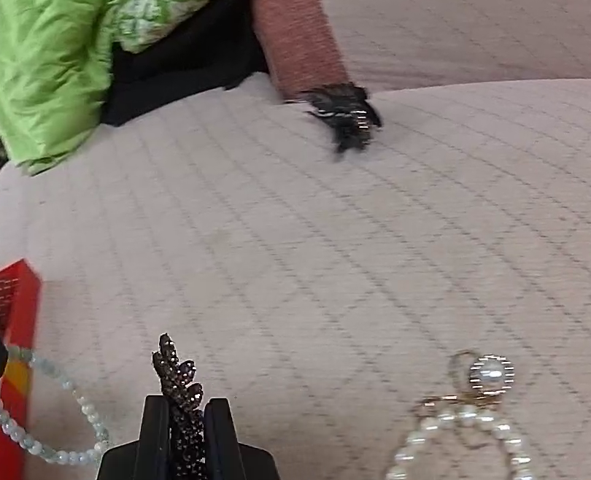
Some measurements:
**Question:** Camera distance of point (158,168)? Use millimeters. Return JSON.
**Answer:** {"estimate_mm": 458}

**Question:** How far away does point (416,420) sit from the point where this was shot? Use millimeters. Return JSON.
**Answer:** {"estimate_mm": 191}

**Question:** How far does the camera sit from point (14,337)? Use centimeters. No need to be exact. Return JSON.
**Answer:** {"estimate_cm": 27}

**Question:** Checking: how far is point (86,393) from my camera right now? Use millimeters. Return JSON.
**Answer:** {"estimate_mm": 250}

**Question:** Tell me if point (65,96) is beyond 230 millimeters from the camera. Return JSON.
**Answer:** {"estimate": true}

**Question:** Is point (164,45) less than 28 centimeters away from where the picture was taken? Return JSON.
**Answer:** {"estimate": false}

